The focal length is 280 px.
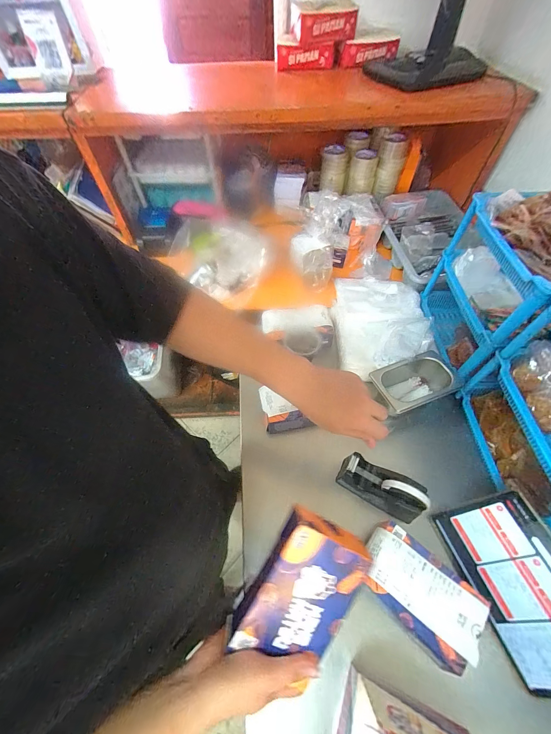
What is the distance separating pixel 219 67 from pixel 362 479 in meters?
1.347

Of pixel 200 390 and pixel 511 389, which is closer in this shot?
pixel 511 389

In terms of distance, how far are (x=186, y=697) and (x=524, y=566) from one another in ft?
1.639

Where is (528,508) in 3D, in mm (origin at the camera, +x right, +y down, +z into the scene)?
(395, 221, 439)

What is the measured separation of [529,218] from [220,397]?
4.643 feet

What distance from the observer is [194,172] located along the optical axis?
3.370 feet

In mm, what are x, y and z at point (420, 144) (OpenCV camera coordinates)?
(521, -802, 1012)

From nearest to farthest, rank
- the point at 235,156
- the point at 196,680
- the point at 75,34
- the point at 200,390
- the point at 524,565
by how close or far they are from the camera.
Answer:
the point at 196,680, the point at 524,565, the point at 75,34, the point at 235,156, the point at 200,390

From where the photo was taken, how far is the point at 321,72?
886 mm

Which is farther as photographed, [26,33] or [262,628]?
[26,33]

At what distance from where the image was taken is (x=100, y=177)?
0.869 metres

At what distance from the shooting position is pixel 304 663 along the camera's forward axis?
329 millimetres

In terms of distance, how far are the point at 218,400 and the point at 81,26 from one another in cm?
143.4

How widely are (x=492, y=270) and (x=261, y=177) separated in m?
0.895

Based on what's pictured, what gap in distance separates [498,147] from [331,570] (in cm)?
130.8

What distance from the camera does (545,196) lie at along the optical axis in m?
0.559

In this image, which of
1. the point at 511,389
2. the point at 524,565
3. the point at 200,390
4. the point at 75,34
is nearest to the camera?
the point at 524,565

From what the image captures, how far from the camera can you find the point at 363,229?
98.7 centimetres

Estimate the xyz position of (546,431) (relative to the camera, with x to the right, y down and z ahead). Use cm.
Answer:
(45.8, 10.9, 47.5)

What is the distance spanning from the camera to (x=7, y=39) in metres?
0.802

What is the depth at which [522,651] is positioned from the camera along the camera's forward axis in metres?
0.426

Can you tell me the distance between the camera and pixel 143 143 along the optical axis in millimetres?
953
